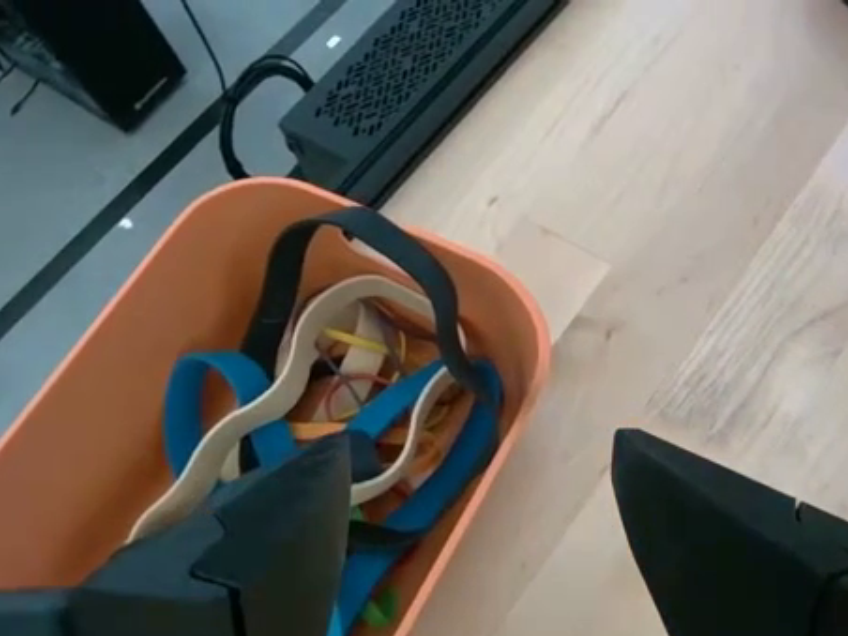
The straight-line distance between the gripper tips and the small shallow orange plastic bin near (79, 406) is 171 millimetres.
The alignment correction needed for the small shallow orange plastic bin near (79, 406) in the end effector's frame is 133 millimetres to the left and 40 millimetres down.
